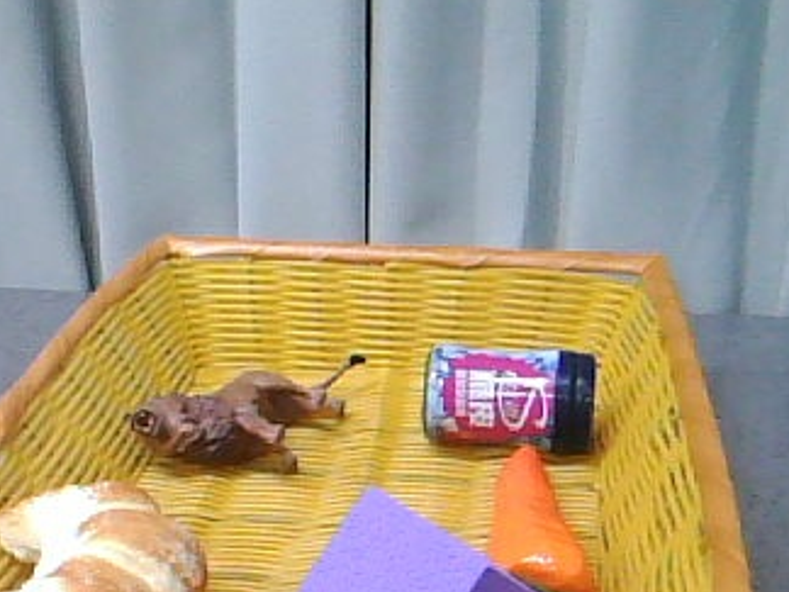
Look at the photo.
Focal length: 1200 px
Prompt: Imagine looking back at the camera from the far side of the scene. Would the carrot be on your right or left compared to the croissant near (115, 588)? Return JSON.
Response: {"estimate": "left"}

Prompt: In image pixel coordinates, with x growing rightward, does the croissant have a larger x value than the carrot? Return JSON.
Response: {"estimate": "no"}

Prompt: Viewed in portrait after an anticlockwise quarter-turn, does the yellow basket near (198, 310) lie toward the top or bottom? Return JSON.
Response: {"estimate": "bottom"}

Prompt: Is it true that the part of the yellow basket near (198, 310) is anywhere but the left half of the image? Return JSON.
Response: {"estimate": "no"}

